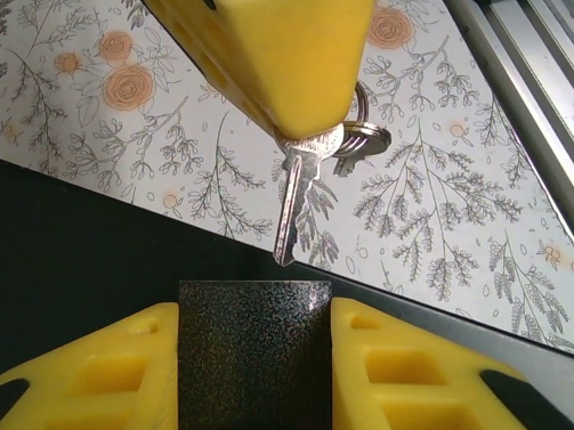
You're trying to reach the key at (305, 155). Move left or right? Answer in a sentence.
For alignment with the key at (305, 155), the direction of travel is right.

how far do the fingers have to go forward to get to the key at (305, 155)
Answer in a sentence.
For the fingertips to be even with the key at (305, 155), the arm must advance 2 centimeters.

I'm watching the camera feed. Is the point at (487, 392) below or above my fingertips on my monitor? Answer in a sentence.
In the picture, the point at (487, 392) is below the fingertips.

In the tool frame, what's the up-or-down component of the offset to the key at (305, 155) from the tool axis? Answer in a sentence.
In the gripper frame, the vertical correction needed to align with the key at (305, 155) is 3 centimeters up.

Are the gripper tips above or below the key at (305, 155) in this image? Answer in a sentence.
The gripper tips appear below the key at (305, 155) in the image.

